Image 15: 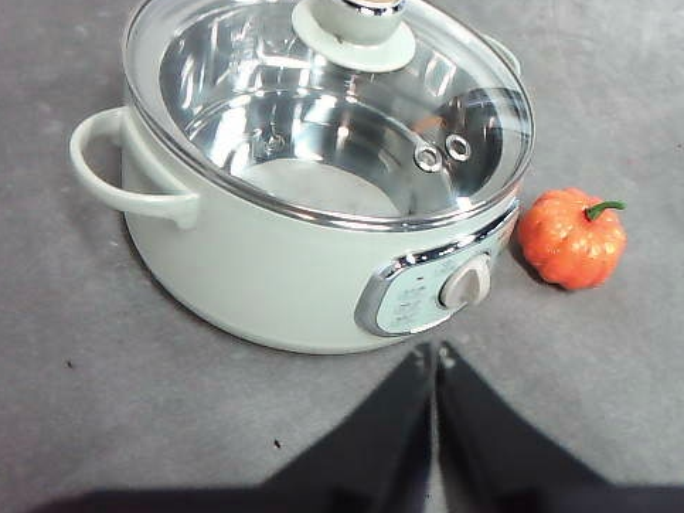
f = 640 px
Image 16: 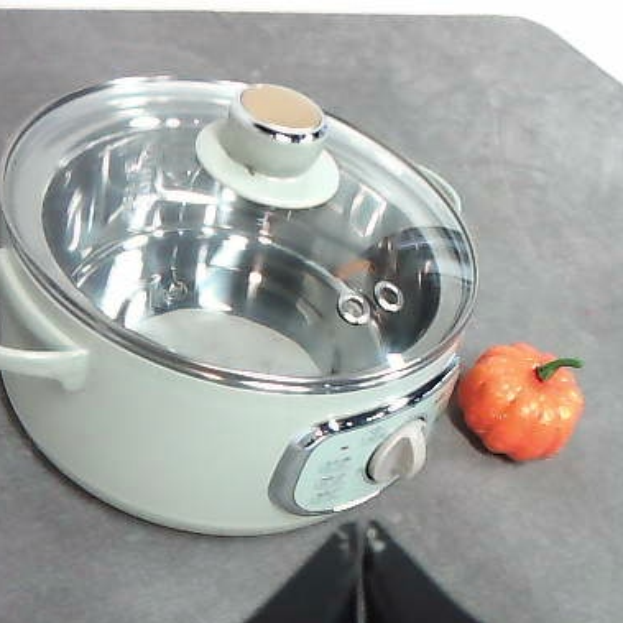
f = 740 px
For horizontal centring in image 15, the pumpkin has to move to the left.
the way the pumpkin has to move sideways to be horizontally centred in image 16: left.
